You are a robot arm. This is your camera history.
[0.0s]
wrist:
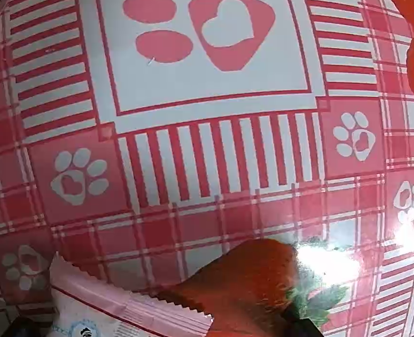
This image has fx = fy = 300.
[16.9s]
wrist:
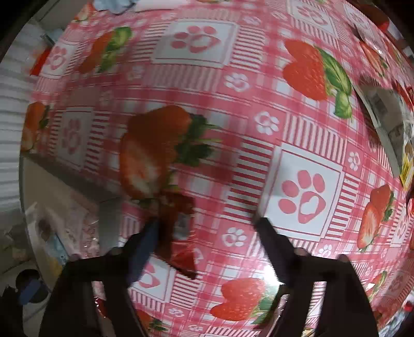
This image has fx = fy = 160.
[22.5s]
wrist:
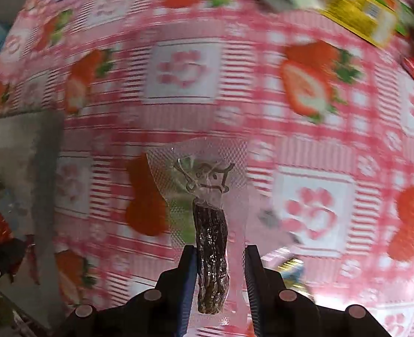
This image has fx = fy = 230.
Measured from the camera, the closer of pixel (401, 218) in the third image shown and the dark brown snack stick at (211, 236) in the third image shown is the dark brown snack stick at (211, 236) in the third image shown.
